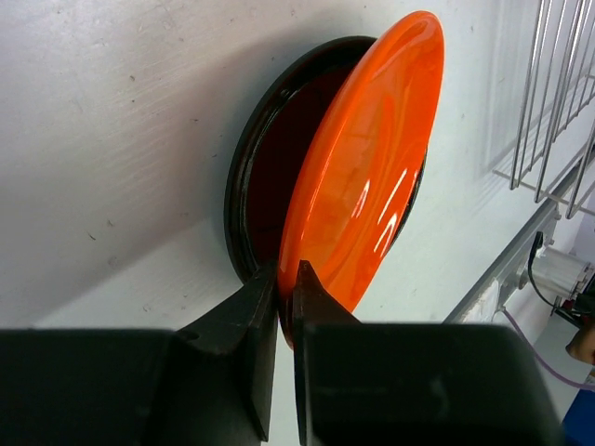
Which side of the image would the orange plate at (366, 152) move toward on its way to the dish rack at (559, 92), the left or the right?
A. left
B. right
B. right

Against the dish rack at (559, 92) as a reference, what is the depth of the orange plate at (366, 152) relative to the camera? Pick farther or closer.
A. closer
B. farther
A. closer

